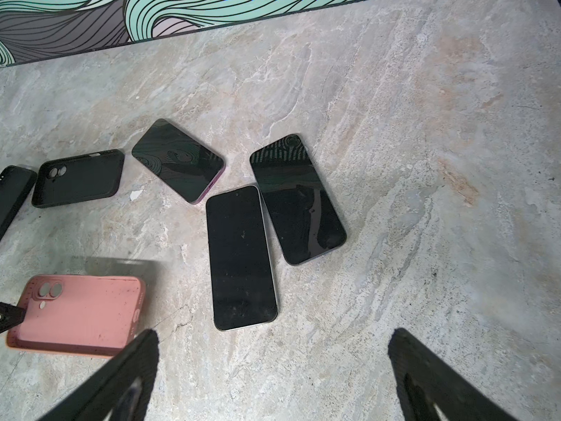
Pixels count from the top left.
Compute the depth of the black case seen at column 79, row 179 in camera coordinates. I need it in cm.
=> Approx. 35.8 cm.
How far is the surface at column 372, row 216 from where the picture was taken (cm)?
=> Approx. 26.3 cm.
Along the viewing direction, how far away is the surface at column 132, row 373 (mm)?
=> Approx. 77 mm.
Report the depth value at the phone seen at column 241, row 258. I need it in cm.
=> Approx. 26.6 cm.
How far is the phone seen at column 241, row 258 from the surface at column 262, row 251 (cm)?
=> Approx. 2.5 cm.
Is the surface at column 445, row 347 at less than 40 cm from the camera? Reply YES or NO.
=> YES.
